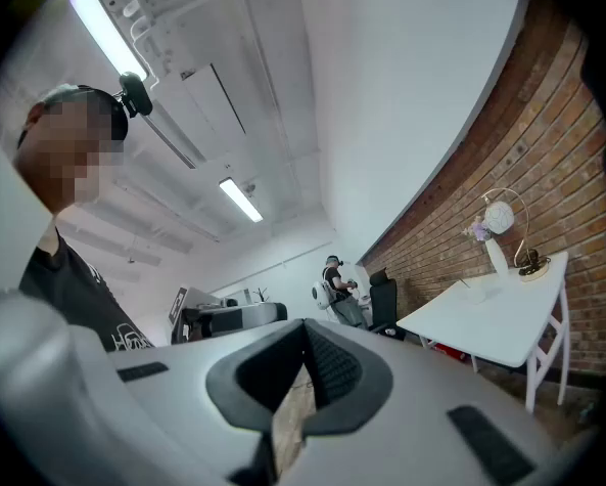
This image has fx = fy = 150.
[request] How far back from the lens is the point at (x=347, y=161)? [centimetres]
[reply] 158.3 centimetres
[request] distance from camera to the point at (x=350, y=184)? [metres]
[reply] 1.815 metres
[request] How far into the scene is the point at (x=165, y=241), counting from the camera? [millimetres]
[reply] 2975 millimetres
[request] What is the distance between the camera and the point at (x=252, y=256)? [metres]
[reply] 3.776 metres
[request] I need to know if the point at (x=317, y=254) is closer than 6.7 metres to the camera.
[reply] yes
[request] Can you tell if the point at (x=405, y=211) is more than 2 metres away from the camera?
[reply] no
